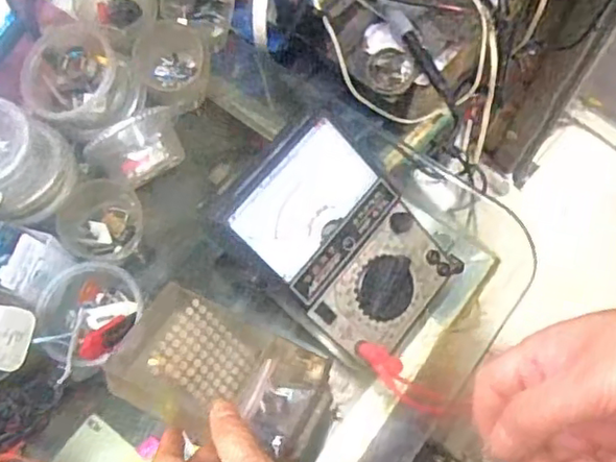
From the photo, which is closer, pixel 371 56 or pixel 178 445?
pixel 178 445

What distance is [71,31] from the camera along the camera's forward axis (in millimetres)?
532

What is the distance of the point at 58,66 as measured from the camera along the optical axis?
21.15 inches

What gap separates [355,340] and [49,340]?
0.219 m

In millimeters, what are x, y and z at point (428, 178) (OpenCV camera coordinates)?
(133, -58, 730)

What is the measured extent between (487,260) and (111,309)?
304mm

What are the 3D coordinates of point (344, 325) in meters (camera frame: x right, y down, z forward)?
(0.025, 0.067, 0.465)

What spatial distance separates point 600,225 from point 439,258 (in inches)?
44.86

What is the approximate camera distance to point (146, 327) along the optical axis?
0.491m

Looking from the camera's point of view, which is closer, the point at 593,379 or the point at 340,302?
the point at 593,379

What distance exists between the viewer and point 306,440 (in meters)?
0.437

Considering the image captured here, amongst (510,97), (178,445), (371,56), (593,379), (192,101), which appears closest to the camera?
(593,379)

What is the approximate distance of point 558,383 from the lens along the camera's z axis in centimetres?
30.9

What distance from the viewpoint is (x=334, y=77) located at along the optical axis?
70.1 centimetres

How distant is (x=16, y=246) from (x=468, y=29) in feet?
1.549

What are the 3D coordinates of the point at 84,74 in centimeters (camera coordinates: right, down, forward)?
(-18.0, -12.6, 53.3)

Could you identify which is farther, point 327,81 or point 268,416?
point 327,81

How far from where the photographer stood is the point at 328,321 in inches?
18.17

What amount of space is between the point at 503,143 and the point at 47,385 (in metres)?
1.161

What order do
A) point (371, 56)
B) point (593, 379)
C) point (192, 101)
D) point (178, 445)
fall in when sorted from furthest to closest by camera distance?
point (371, 56) → point (192, 101) → point (178, 445) → point (593, 379)

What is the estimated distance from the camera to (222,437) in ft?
1.292

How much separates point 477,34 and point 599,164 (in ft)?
3.342

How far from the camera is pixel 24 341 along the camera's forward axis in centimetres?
46.4
